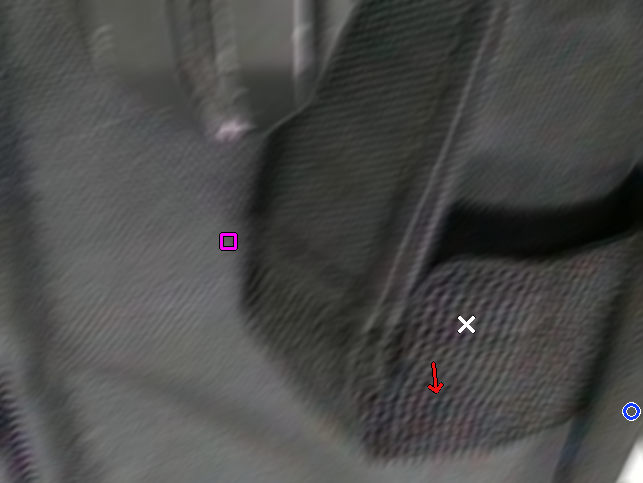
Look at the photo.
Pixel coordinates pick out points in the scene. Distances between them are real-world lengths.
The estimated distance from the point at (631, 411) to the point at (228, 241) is 6.7 centimetres.
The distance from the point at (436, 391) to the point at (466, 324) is 1.1 centimetres.
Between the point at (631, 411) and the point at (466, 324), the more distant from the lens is the point at (631, 411).
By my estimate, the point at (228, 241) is 11.6 centimetres from the camera.
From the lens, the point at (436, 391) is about 12.0 centimetres away.
